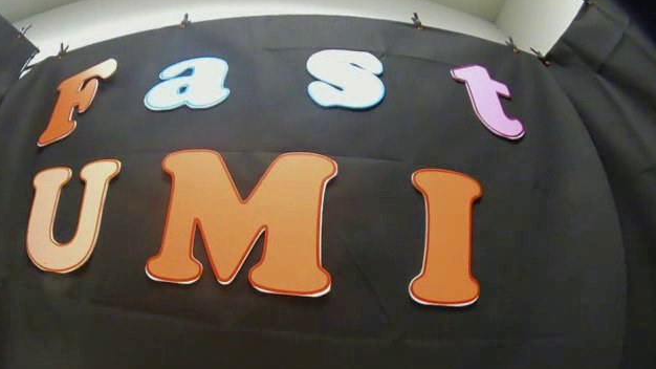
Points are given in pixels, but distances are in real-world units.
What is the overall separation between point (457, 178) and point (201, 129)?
0.565m

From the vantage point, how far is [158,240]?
0.610 meters

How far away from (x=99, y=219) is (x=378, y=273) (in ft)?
2.013

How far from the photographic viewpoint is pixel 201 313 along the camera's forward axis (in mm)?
559

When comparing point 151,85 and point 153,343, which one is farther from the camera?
point 151,85

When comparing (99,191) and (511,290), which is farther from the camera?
(99,191)

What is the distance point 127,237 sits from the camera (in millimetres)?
610

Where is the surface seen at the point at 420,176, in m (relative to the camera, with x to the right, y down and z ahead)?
(0.192, -0.026, 0.679)

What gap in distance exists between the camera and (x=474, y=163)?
2.327 feet

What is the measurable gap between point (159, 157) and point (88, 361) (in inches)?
21.81

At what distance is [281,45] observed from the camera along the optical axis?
86.2 cm

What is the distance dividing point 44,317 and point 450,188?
981 mm

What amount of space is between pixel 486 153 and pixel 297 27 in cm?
63.5

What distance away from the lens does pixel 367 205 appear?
64.5 centimetres

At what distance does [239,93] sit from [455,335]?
75.0 cm

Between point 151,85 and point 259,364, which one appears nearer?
point 259,364

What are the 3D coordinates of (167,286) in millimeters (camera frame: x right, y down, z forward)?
(-314, 223, 576)

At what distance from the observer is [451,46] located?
36.23 inches

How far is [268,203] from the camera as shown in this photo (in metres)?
0.638

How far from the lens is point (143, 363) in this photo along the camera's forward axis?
508 mm

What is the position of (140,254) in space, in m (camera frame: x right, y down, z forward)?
(-0.382, 0.152, 0.599)
